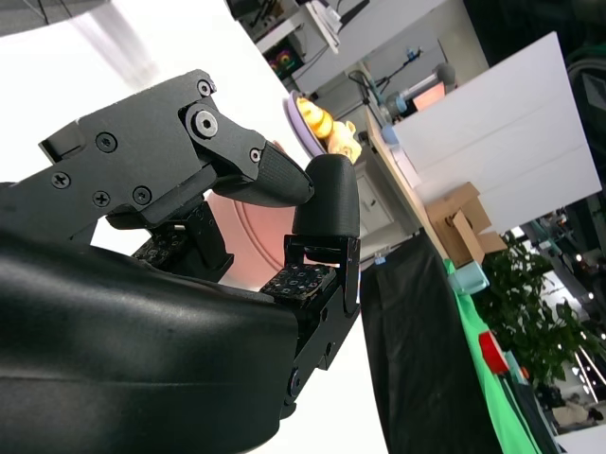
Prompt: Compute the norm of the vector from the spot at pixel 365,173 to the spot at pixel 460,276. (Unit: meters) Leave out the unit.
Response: 0.98

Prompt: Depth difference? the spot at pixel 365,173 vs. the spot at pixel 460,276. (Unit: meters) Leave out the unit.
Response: 0.88

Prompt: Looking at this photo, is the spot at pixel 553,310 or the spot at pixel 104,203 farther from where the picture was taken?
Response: spot at pixel 553,310

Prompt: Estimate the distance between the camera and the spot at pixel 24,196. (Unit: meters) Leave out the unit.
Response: 0.06

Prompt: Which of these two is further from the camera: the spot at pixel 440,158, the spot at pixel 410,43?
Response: spot at pixel 410,43

